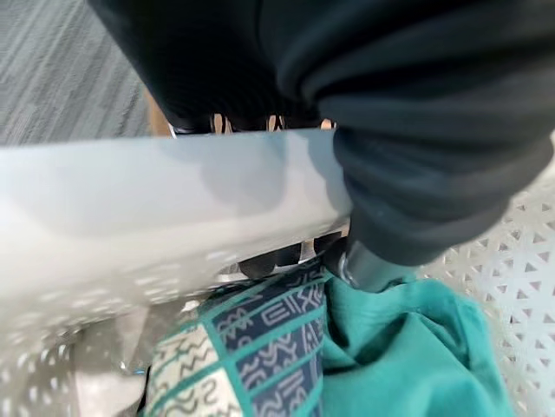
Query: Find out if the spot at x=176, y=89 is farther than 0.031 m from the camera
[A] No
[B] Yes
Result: B
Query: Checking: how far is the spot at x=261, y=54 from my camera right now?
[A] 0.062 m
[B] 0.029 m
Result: A
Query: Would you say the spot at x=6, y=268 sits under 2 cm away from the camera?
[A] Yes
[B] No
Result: B
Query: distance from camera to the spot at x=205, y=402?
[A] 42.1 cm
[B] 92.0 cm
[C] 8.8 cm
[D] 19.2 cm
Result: C
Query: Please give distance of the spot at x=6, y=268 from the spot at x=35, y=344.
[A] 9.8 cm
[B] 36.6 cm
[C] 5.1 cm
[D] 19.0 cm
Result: C
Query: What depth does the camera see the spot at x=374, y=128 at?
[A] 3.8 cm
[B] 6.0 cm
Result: B
